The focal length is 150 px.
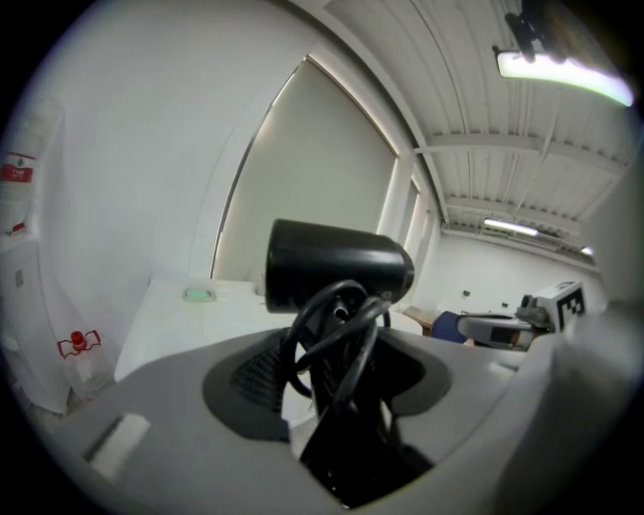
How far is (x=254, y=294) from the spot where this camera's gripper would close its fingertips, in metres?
0.706

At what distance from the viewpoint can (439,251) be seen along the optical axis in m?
3.254

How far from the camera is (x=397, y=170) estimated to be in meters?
1.608

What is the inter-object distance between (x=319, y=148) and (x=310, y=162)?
0.145m

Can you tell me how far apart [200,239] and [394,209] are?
1.748 metres

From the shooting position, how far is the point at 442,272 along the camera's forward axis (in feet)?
10.333

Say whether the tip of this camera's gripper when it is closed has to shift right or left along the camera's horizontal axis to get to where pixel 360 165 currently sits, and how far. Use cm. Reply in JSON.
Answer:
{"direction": "right", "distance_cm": 34.0}

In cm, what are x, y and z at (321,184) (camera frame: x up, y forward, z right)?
(52.3, 103.8, -1.0)

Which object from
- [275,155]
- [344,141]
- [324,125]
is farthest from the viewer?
[344,141]

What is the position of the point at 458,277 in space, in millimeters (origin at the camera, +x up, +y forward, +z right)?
(-492, 2899, 3226)

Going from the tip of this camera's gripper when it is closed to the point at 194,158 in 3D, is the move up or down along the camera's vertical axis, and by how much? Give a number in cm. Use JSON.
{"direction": "up", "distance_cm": 45.8}

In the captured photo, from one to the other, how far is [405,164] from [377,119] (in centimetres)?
64.9

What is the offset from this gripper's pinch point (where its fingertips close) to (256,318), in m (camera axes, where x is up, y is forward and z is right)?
(-0.211, 0.482, -0.293)

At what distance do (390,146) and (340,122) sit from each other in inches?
32.16

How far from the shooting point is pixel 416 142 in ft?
5.000

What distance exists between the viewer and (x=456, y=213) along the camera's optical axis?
2.651m

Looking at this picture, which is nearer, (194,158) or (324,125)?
(194,158)

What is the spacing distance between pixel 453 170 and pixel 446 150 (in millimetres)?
684

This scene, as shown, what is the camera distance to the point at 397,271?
0.384 ft

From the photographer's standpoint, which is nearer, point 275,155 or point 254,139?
point 254,139

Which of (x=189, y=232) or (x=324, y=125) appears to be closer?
(x=189, y=232)

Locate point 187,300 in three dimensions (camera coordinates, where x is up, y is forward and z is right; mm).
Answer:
(-168, 456, -518)

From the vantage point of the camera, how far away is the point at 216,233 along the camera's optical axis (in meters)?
0.581

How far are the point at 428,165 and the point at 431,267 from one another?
252.2 cm

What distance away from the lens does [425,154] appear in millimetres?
1493

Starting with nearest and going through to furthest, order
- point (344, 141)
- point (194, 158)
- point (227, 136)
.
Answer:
1. point (194, 158)
2. point (227, 136)
3. point (344, 141)

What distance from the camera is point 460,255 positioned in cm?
292.9
